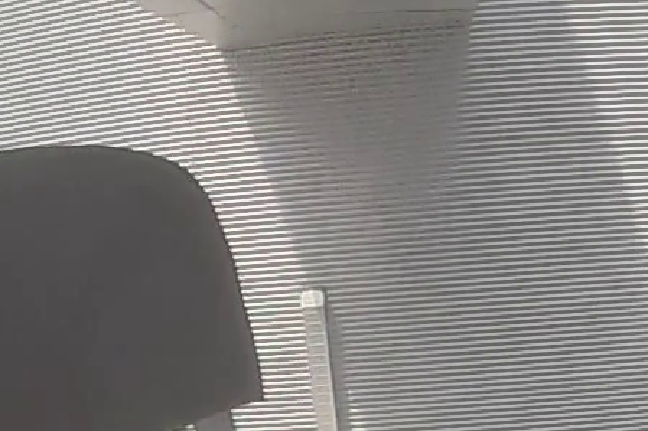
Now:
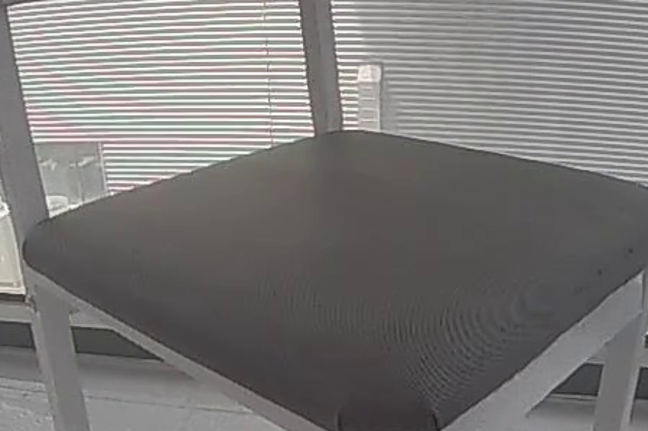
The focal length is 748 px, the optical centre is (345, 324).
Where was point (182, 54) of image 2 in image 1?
out of view
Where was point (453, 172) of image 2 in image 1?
out of view
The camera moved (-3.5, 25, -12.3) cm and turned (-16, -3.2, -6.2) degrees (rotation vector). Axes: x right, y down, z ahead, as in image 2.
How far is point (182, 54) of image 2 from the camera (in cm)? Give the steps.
Same point in image 1: out of view, so can't triangulate
Depth by eye: about 99.0 cm
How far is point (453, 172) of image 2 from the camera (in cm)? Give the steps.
Same point in image 1: out of view, so can't triangulate
Depth by eye: about 57.3 cm
